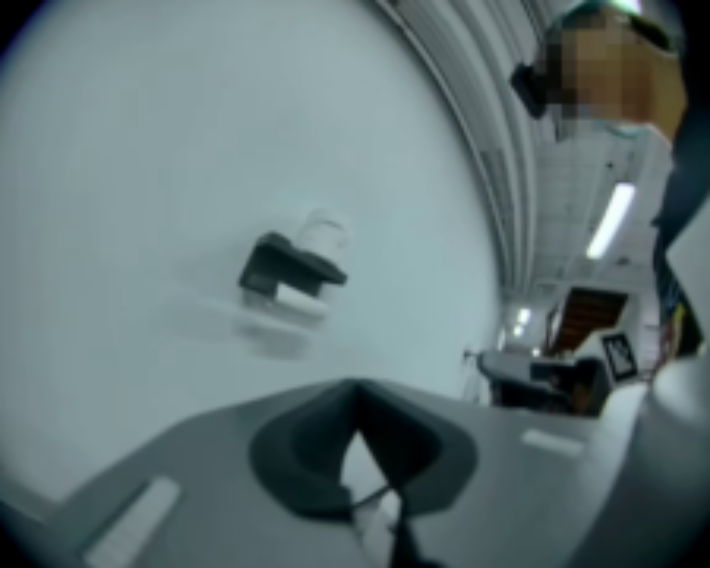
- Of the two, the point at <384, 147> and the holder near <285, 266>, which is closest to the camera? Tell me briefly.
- The holder near <285, 266> is nearer the lens.
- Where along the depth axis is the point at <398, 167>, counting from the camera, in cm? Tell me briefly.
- Depth: 62.1 centimetres.
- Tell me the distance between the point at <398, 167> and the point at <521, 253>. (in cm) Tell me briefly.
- I get 355.0 centimetres.
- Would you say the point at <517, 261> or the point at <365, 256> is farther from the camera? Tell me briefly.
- the point at <517, 261>
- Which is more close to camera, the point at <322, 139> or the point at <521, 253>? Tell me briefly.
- The point at <322, 139> sits closer.
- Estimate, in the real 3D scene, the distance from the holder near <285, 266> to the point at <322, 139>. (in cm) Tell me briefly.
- They're about 33.8 centimetres apart.
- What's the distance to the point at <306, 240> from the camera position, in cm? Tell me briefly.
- I'd say 32.5 centimetres.
